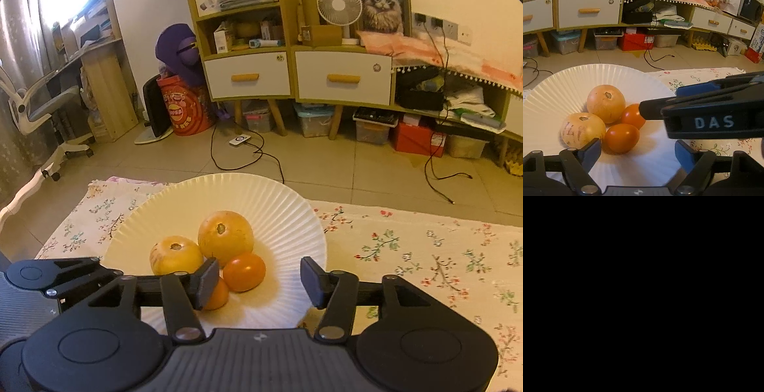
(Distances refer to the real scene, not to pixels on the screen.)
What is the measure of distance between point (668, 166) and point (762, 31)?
75.02 inches

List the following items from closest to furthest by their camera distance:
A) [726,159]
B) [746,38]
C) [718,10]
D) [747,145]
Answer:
[726,159] → [747,145] → [718,10] → [746,38]

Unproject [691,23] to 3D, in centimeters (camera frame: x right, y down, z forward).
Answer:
(34.2, -53.2, 104.7)

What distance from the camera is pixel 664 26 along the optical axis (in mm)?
1036

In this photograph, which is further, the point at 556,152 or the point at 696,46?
the point at 696,46

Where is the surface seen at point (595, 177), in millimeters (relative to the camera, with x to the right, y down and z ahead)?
(-45, 75, 137)

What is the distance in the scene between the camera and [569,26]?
31.83 inches

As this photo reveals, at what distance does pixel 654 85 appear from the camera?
24.3 cm

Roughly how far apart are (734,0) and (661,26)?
2.710 feet

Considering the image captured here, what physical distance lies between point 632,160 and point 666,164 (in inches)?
1.48

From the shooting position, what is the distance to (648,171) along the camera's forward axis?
5.79 inches

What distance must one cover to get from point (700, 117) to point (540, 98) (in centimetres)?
19.4

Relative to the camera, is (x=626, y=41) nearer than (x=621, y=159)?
No

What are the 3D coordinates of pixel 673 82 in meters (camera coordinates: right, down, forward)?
(0.058, -0.031, 0.318)

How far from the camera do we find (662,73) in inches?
13.31

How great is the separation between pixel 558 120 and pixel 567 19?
2.691ft

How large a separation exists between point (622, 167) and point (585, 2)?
895 mm

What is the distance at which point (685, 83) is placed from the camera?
0.322m

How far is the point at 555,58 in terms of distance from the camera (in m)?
0.889

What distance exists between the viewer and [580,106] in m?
0.218

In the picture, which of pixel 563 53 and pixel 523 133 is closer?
pixel 523 133

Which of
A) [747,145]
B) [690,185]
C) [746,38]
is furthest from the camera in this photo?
[746,38]

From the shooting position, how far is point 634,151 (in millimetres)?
179
